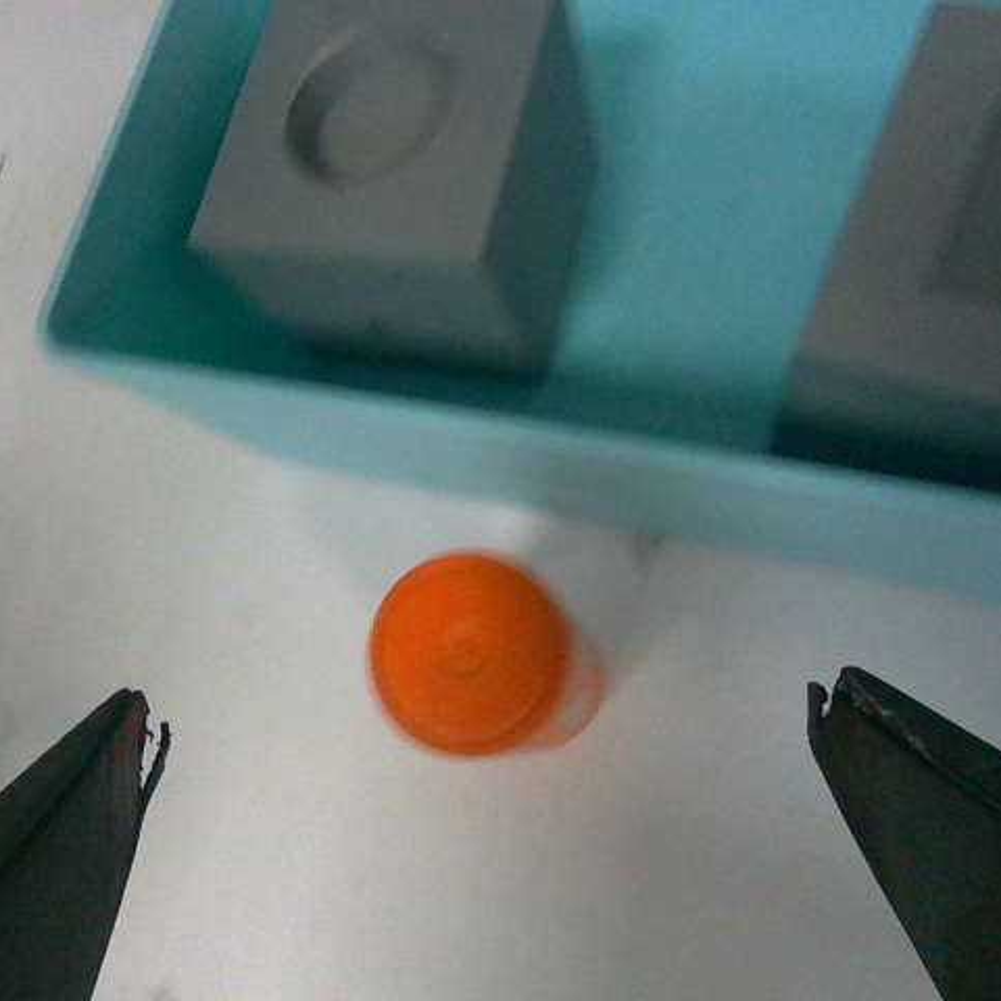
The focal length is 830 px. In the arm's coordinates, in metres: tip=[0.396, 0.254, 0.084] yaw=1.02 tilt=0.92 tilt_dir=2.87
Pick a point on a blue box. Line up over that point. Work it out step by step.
Blue box: at (741, 109)
Where the gripper would land: (592, 764)
Error right in the image ≈ 0.067 m
Error up in the image ≈ 0.212 m
Image right, in the arm's axes = (cos(yaw), sin(yaw)) = (cos(1.02), sin(1.02)) = (0.523, 0.852)
Image up, in the arm's axes = (-sin(yaw), cos(yaw)) = (-0.852, 0.523)
Move = error right · image right + error up · image up = 0.067 · (0.523, 0.852) + 0.212 · (-0.852, 0.523) = (-0.146, 0.168) m
Goal = tip + move = (0.396, 0.254) + (-0.146, 0.168) = (0.250, 0.422) m
Length of the move = √((-0.146)² + 0.168²) = 0.223 m
Already lined up (within 0.02 m)? 0.223 ≥ 0.02, so no
